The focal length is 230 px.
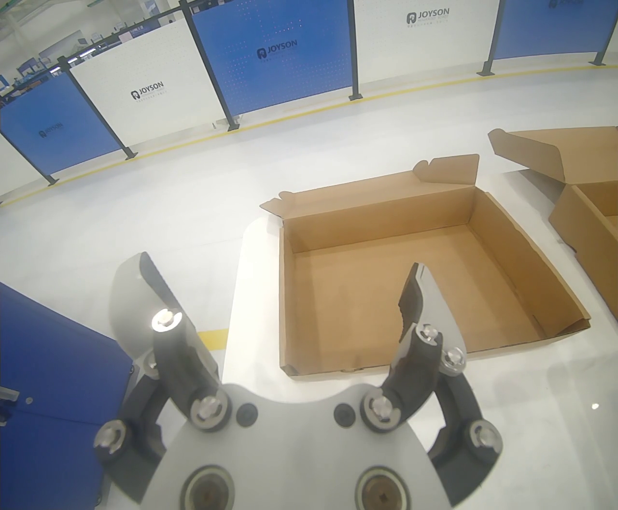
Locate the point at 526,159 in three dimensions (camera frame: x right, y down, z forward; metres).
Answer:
(0.414, -0.175, 0.389)

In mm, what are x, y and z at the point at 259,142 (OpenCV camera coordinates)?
(-413, -1194, 2411)

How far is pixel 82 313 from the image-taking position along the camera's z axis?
1452 millimetres

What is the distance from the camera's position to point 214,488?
4.8 centimetres

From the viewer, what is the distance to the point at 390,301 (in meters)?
0.33

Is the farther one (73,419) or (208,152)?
(208,152)

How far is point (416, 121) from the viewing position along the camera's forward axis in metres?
2.00

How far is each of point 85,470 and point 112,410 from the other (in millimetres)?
218

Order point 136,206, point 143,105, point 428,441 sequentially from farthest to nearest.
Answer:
1. point 143,105
2. point 136,206
3. point 428,441

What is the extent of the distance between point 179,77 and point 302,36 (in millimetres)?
1370

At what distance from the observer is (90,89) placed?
236.2 centimetres

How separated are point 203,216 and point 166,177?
0.98 m

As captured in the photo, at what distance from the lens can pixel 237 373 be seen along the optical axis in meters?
0.31

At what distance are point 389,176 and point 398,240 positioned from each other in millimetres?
270

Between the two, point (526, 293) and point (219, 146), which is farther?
point (219, 146)

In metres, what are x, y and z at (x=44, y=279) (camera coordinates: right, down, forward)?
(-2.088, 0.199, 1.754)

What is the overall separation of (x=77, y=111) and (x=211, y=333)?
130.96 inches

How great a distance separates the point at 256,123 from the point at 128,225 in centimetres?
183.4

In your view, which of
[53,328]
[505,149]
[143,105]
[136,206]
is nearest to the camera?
[505,149]

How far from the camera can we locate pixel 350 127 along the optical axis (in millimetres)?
2183

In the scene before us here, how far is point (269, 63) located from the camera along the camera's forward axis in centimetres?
232.7

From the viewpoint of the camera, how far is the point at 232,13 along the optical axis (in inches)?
77.26

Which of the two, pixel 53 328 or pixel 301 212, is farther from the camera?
pixel 53 328
